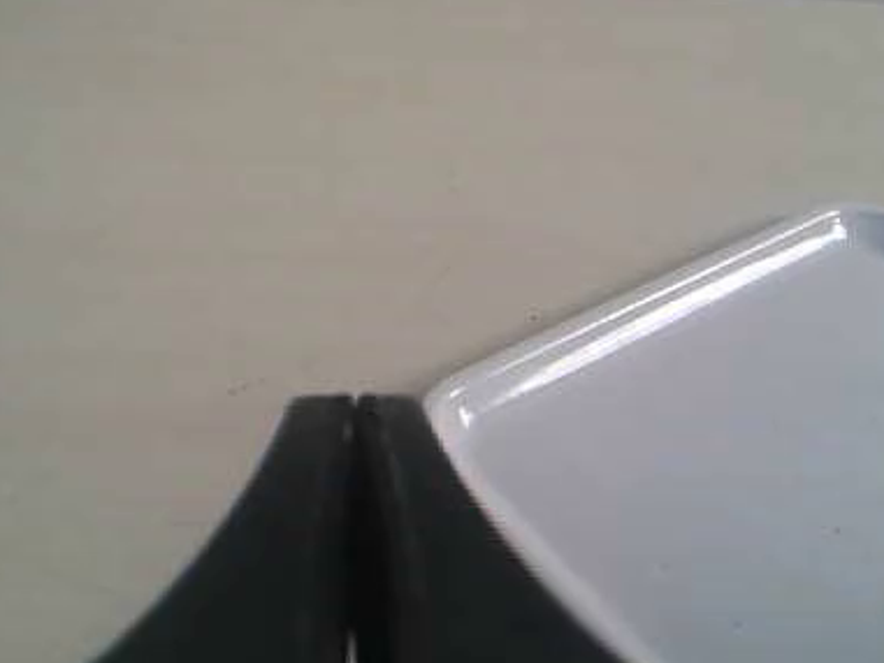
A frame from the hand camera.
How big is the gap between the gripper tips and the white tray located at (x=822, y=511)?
Around 288 mm, I'd say.
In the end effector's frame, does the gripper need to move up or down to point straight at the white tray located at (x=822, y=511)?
Shift down.
